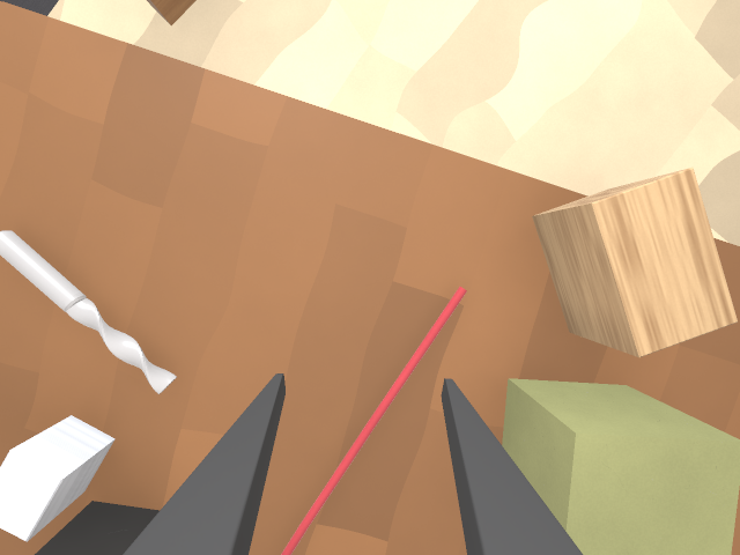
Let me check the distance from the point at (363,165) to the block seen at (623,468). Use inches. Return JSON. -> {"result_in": 6.1}
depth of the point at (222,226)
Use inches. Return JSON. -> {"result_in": 7.2}
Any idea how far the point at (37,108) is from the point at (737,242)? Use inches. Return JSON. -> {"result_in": 13.2}
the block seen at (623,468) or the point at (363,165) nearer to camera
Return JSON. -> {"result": "block seen at (623,468)"}
